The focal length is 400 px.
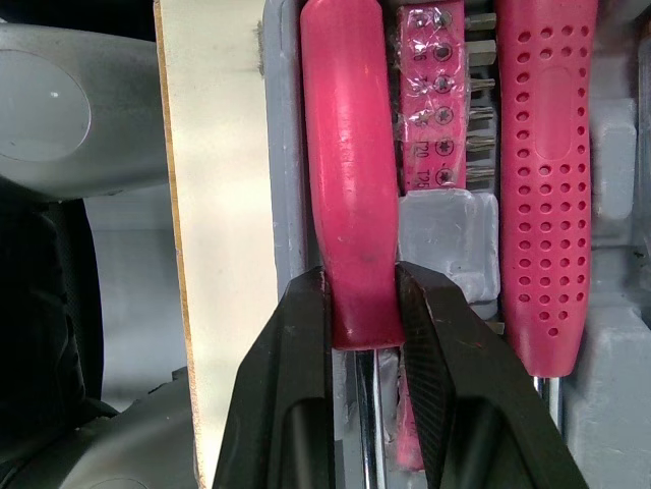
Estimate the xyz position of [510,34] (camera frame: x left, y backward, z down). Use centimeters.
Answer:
(-4.5, -9.6, -5.2)

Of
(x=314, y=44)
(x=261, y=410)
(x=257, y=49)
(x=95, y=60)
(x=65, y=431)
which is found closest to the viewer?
(x=261, y=410)

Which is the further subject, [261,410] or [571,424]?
[571,424]

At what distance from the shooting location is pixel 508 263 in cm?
10.4

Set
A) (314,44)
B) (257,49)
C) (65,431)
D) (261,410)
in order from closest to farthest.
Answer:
1. (261,410)
2. (314,44)
3. (257,49)
4. (65,431)

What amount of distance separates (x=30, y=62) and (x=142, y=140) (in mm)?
61

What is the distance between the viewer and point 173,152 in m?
0.128

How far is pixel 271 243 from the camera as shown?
0.408ft

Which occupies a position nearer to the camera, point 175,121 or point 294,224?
point 294,224

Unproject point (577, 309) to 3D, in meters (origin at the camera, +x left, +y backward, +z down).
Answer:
(-0.065, -0.100, 0.016)

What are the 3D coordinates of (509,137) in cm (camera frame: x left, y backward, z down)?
(-4.7, -10.0, -2.8)

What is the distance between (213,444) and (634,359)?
0.431ft

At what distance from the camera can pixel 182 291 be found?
0.134 m

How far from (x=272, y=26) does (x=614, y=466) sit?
0.144 meters

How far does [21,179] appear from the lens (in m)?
0.199

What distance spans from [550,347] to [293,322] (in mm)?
72

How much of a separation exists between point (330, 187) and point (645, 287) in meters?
0.088

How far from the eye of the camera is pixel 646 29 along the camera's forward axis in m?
0.096

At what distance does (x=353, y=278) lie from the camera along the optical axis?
91 millimetres

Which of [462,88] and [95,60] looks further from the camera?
[95,60]

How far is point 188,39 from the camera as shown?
4.82 inches

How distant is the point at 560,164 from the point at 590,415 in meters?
0.067

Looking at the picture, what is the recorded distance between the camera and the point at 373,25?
0.300 ft
